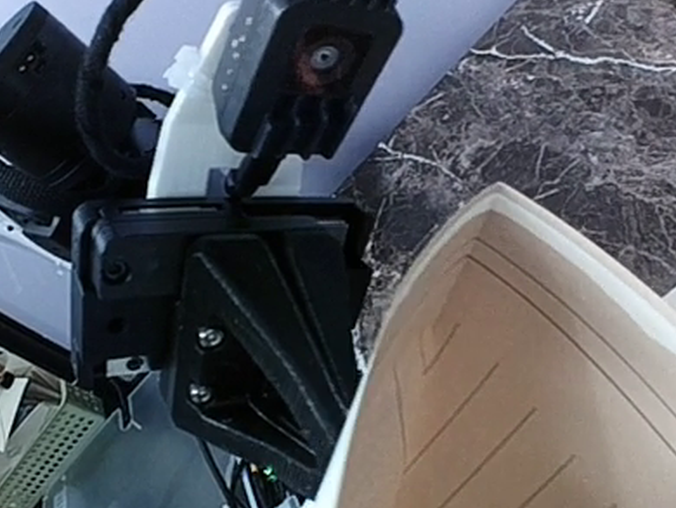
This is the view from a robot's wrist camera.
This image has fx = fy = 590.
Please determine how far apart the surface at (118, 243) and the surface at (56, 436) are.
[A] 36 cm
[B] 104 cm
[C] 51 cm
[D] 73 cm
[D]
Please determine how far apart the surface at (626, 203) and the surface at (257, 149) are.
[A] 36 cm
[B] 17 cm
[A]
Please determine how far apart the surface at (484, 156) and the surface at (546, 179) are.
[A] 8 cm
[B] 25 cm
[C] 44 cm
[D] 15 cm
[A]
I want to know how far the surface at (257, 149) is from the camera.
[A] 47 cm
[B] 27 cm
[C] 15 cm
[C]
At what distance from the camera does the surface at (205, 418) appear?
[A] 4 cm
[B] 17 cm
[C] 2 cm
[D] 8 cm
[B]
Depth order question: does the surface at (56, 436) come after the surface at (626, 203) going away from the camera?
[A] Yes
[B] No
[A]
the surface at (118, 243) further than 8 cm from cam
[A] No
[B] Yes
[B]
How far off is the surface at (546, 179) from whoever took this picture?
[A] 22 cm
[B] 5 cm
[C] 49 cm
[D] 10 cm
[C]
